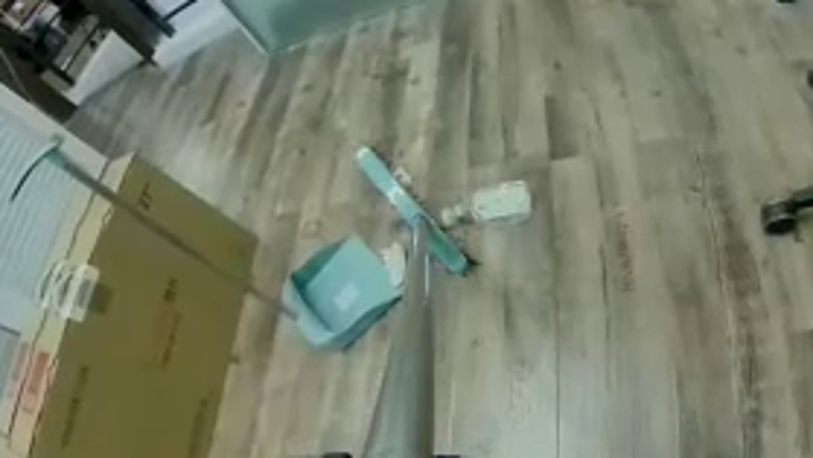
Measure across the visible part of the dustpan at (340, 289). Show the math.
Real size ≈ 25.2 cm
Edges: (299, 331), (375, 255)
Size in pixels = √((375 - 299)² + (331 - 255)²) = 107 px
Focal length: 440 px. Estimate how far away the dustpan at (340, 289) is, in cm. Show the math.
Distance from the camera = focal length · real size / size in pixels = 440 · 25.2 / 107 = 103.6 cm
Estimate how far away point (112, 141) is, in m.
2.281
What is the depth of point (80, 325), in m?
0.762
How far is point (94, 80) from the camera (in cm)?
305.9
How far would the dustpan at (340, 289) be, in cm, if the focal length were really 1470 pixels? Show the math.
Distance from the camera = focal length · real size / size in pixels = 1470 · 25.2 / 107 = 346.2 cm
